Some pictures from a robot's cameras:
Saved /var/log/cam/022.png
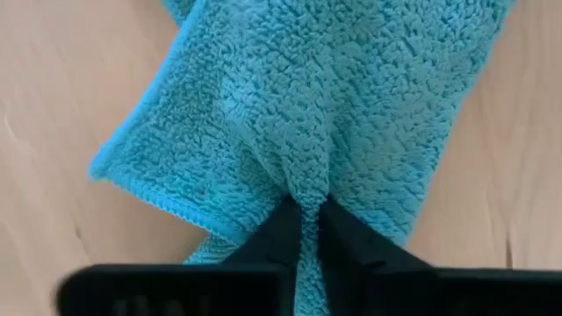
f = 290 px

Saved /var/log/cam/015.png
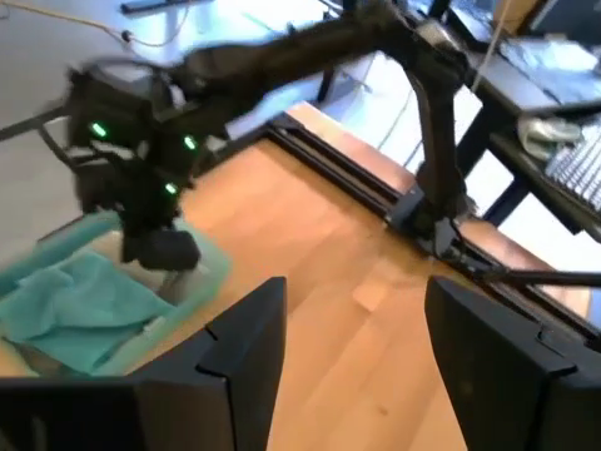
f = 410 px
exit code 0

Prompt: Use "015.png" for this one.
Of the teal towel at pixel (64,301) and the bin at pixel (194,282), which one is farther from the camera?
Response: The bin, it's more distant.

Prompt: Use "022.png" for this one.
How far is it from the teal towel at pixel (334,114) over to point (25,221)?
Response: The distance is about 11.5 centimetres.

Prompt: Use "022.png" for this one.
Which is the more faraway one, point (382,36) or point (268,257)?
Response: Point (382,36), by depth.

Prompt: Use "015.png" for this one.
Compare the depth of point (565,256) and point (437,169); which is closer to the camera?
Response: Should be point (437,169).

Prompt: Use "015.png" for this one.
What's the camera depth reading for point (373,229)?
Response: That's 75.5 centimetres.

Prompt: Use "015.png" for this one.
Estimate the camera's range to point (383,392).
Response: Maybe 55.9 centimetres.

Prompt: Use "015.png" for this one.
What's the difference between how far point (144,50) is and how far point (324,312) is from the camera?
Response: Approximately 166.9 centimetres.

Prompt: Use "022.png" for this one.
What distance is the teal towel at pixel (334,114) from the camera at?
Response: Estimated at 9.5 centimetres.

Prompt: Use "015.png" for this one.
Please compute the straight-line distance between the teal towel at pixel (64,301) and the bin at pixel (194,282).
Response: Somewhere around 15.0 centimetres.

